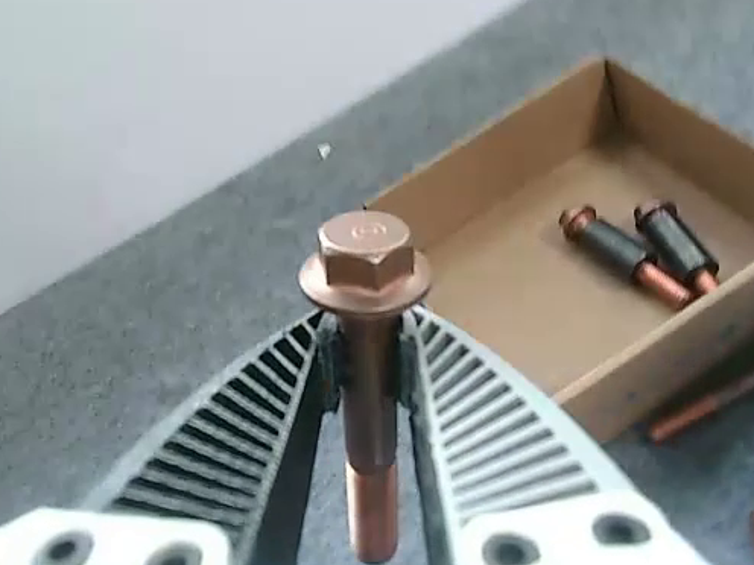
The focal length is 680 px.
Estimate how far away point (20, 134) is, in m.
0.443
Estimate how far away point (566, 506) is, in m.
0.079
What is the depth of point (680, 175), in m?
0.347
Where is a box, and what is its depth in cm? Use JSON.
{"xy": [602, 142], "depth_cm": 39.1}
